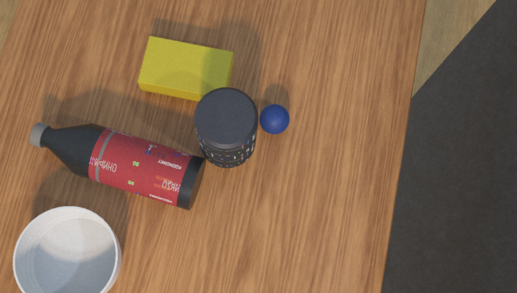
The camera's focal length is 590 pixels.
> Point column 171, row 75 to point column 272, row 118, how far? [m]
0.14 metres.
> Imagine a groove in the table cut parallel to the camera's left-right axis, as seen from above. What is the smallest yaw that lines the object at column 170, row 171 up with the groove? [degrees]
17 deg.
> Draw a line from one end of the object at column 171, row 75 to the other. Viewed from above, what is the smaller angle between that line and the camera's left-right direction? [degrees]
11 deg.
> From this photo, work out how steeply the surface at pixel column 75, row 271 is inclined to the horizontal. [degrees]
0 deg.
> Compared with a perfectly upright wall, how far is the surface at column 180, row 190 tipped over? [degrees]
58 deg.
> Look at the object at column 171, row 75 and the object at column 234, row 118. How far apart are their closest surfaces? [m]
0.01 metres.
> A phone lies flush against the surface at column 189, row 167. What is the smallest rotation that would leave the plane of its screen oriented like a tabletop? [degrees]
21 deg.
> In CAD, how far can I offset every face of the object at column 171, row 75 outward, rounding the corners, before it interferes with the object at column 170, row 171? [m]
0.07 metres.
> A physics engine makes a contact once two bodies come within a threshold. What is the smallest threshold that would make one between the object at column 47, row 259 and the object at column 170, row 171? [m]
0.04 metres.
